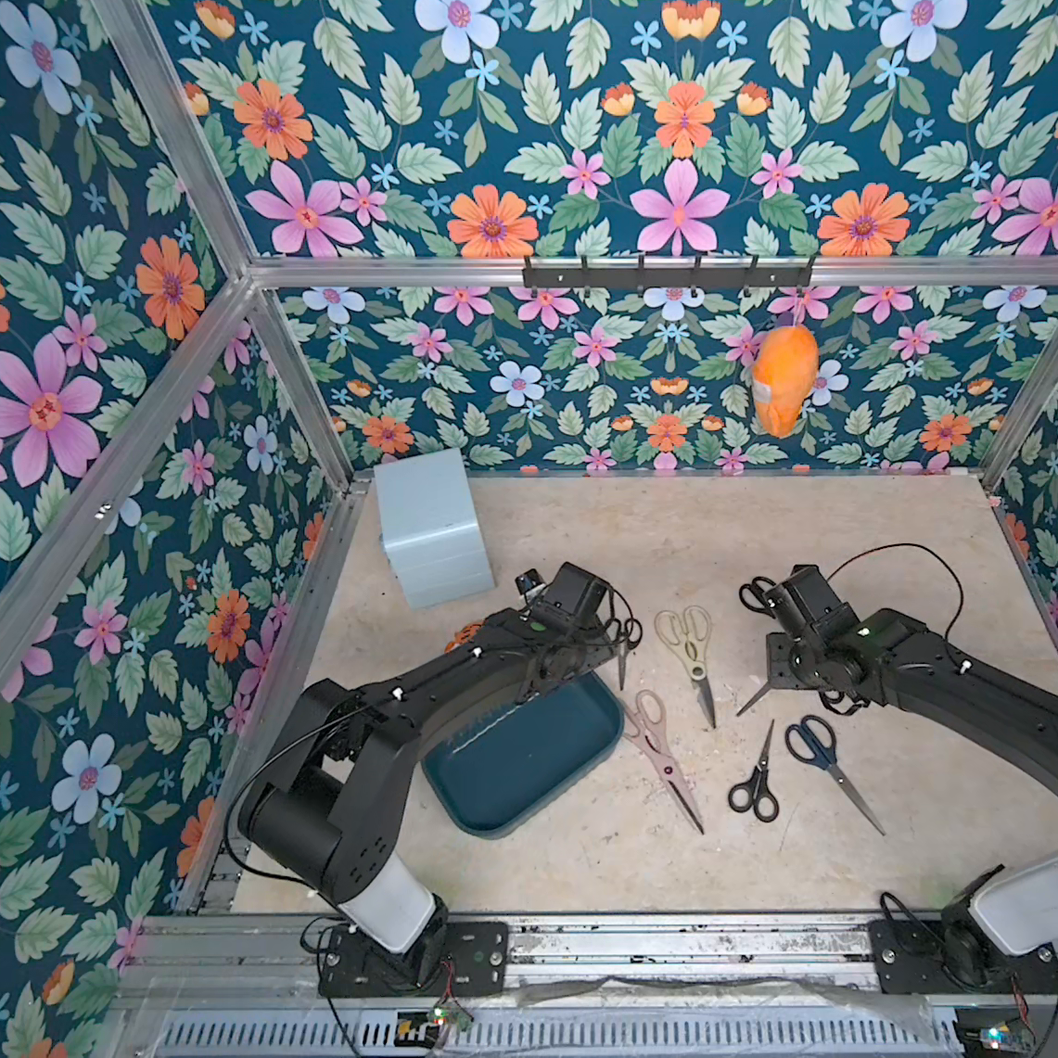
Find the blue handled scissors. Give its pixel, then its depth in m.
(811, 739), 0.908 m
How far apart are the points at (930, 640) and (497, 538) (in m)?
0.73
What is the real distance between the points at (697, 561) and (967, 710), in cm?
59.4
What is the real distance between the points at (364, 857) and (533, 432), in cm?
83.4
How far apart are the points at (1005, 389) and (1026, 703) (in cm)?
79.7
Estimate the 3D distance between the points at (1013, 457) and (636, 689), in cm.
79.6
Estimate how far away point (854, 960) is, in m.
0.76
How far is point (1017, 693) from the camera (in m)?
0.52
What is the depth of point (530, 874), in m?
0.82
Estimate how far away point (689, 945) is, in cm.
76.4
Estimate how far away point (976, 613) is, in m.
1.05
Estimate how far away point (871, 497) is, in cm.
120.8
